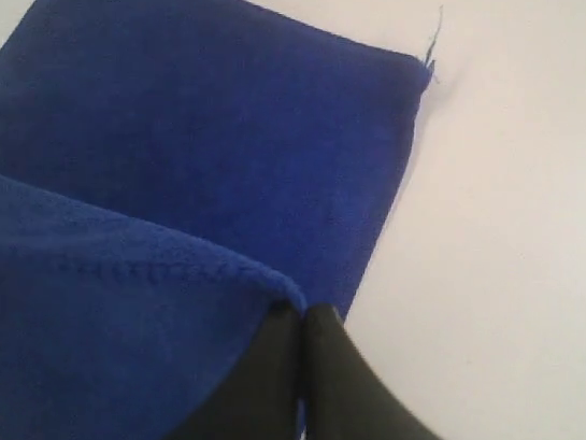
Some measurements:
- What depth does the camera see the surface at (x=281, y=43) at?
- 14.3 in
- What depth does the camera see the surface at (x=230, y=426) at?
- 2.8 in
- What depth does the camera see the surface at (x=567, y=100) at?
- 13.9 in
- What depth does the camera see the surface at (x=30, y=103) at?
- 13.9 in
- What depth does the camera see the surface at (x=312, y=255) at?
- 12.5 in
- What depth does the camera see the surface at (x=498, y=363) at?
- 12.0 in
